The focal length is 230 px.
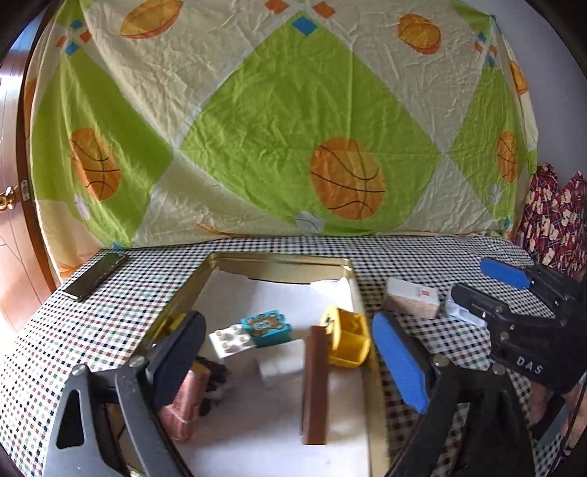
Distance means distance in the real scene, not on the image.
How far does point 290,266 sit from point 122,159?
0.375m

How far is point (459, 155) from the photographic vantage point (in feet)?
1.351

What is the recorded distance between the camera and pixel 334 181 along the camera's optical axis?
40.6 cm

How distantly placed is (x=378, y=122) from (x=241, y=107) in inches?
9.75

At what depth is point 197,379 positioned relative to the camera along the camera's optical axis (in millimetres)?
117

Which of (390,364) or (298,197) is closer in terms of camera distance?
(390,364)

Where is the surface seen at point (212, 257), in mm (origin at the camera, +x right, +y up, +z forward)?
(-113, -26, 305)

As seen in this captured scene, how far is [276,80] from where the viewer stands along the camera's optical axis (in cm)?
31.9

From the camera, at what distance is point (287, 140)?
0.367 m

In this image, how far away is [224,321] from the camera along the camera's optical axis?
0.797ft

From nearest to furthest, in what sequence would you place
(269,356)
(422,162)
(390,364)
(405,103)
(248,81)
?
1. (390,364)
2. (269,356)
3. (248,81)
4. (405,103)
5. (422,162)

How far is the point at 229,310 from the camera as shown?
0.261m

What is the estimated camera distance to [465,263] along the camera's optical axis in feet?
1.259

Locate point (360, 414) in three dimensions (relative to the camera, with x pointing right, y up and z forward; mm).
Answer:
(56, -142, 141)

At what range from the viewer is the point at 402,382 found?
0.236 ft

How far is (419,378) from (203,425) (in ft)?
0.536

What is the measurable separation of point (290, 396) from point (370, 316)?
149mm

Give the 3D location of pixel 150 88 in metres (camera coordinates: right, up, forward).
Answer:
(-0.250, 0.272, 0.284)

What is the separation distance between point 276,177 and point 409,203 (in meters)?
0.283

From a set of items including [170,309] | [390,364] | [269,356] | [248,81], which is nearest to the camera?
[390,364]

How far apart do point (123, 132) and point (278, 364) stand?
460 mm

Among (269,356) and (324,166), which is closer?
(269,356)

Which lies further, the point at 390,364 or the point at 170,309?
the point at 170,309
